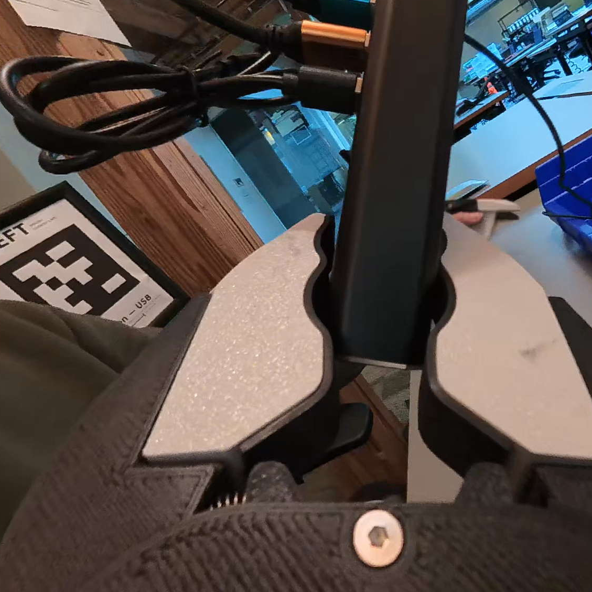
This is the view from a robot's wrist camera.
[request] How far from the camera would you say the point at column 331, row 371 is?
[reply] 0.078 m
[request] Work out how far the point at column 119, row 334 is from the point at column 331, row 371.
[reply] 0.468 m
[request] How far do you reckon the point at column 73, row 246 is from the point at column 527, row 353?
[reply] 0.859 m
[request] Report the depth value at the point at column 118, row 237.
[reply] 0.874 m
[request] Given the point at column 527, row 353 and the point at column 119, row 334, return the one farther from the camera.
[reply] The point at column 119, row 334
